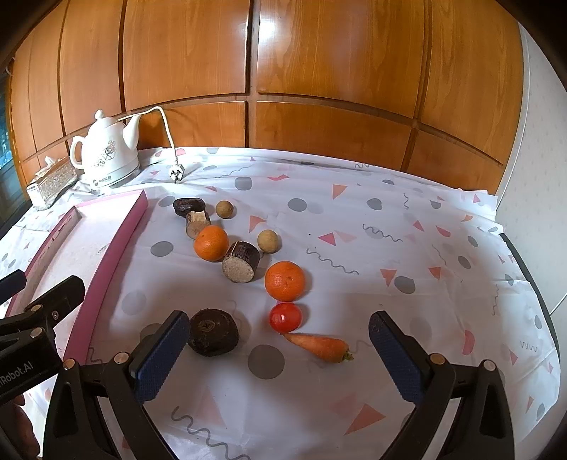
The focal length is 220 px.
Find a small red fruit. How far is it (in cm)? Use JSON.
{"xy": [284, 315], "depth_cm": 17.2}
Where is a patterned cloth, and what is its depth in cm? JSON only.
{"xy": [408, 246], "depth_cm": 28.7}
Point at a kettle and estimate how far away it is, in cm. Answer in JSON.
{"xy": [109, 152], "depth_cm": 33.4}
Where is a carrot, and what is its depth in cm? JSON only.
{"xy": [331, 350], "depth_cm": 15.5}
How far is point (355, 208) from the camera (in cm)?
34.7
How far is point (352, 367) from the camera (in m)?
0.158
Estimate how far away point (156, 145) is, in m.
0.478
